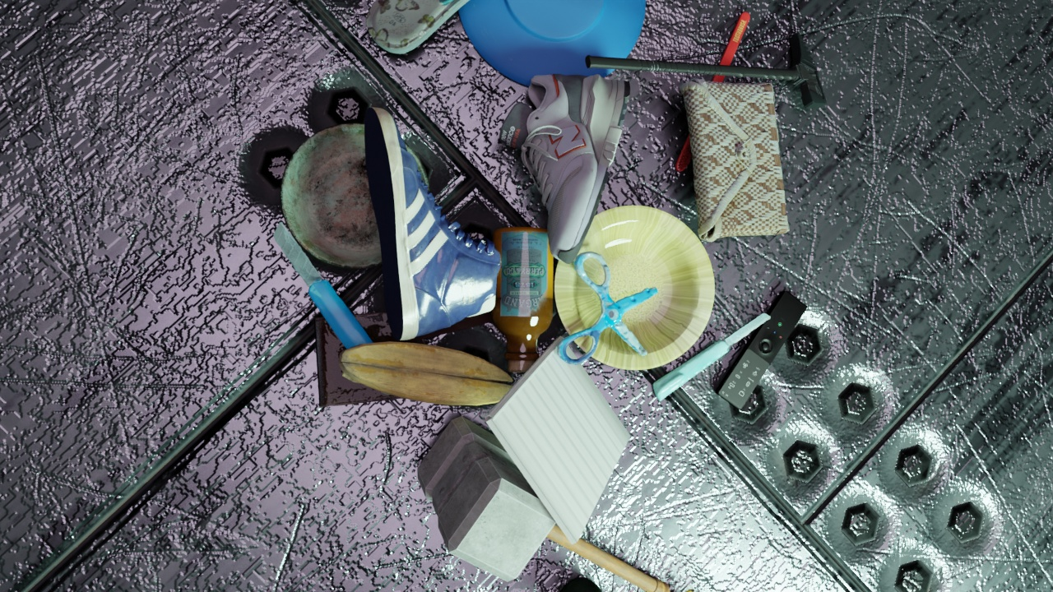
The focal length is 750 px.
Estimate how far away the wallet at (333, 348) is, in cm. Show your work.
Opposite edges: (357, 314), (357, 404)
Physical size across the view ≈ 9.9 cm
Apparent size = 404 - 314 = 90 px
Distance = focal length · physical size / apparent size = 750 · 9.9 / 90 = 82.5 cm
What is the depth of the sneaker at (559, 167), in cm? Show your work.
Opposite edges: (624, 80), (563, 261)
Physical size across the view ≈ 20.8 cm
Apparent size = √((624 - 563)² + (261 - 80)²) = 191 px
Distance = focal length · physical size / apparent size = 750 · 20.8 / 191 = 81.7 cm
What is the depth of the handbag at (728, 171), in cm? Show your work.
Opposite edges: (727, 83), (743, 236)
Physical size across the view ≈ 17.7 cm
Apparent size = √((743 - 727)² + (236 - 83)²) = 154 px
Distance = focal length · physical size / apparent size = 750 · 17.7 / 154 = 86.2 cm
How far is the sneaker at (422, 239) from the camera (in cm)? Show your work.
Opposite edges: (381, 108), (412, 340)
Physical size across the view ≈ 24.0 cm
Apparent size = √((412 - 381)² + (340 - 108)²) = 234 px
Distance = focal length · physical size / apparent size = 750 · 24.0 / 234 = 76.9 cm
